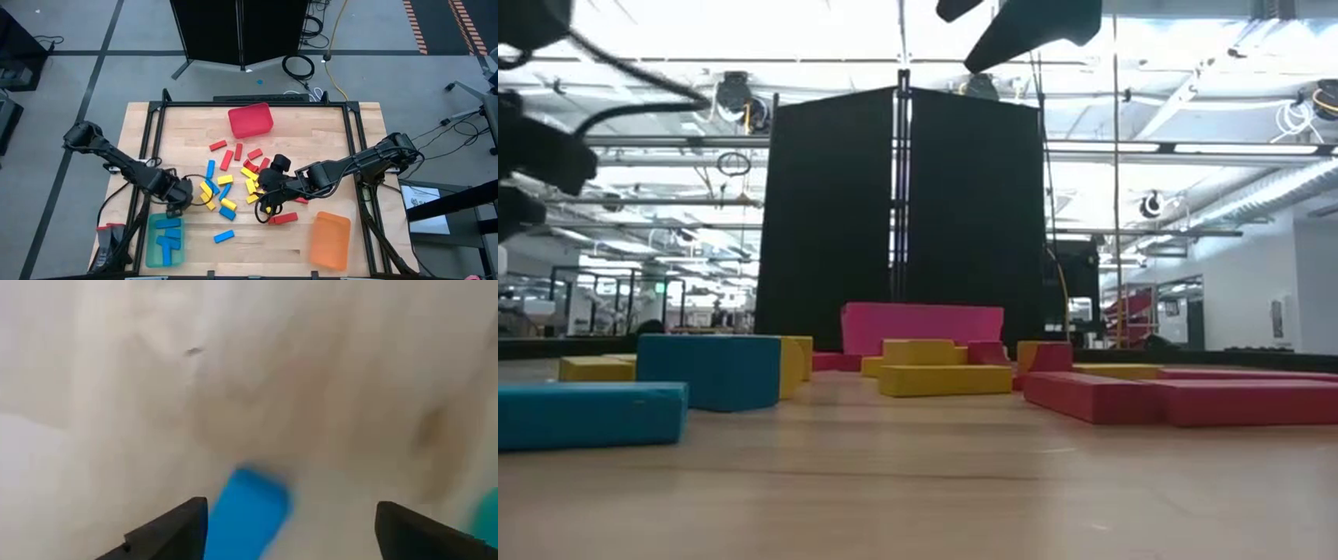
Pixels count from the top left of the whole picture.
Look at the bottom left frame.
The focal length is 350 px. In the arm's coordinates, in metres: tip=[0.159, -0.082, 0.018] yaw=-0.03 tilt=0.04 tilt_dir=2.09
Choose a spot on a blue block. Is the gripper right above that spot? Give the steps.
Blue block: at (237, 548)
Spot straight below the gripper: (290, 483)
Gap right in the picture: about -0.021 m
Gap up in the picture: about -0.027 m
Picture right, in the arm's axes = (cos(yaw), sin(yaw)) = (cos(-0.03), sin(-0.03)) = (1.000, -0.030)
Picture up, in the arm's axes = (-sin(yaw), cos(yaw)) = (0.030, 1.000)
Move = gap right * picture right + gap up * picture up = -0.021 * (1.000, -0.030) + (-0.027) * (0.030, 1.000) = (-0.022, -0.026) m
New position = tip + move = (0.159, -0.082) + (-0.022, -0.026) = (0.137, -0.108) m
Distance to move = sqrt((-0.022)^2 + (-0.026)^2) = 0.034 m
Lined up (within 0.02 m)? 0.034 >= 0.02, so no
